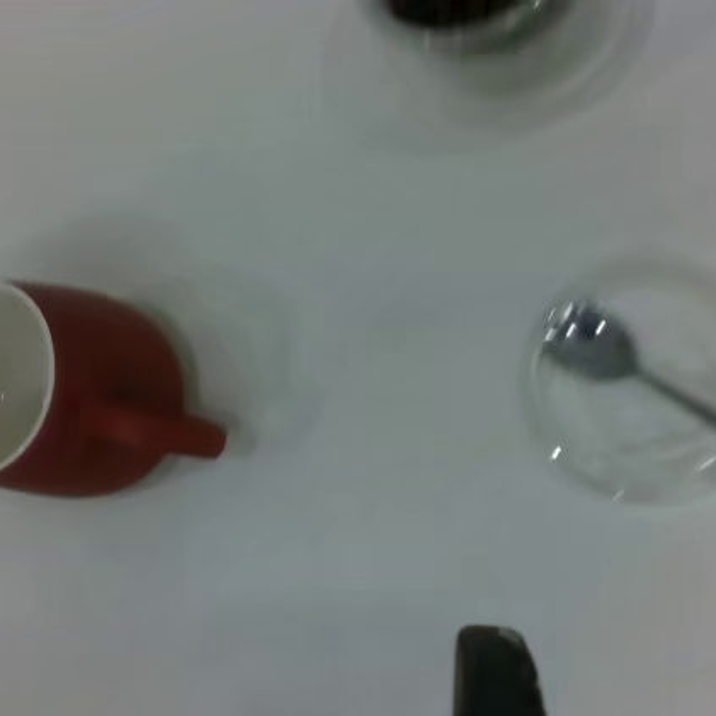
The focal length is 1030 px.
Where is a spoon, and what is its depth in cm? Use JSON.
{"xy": [587, 339], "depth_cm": 38.6}
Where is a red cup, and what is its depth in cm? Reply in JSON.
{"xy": [50, 390], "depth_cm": 39.3}
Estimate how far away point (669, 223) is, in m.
0.383
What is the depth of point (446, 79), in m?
0.432
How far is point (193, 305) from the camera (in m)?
0.477
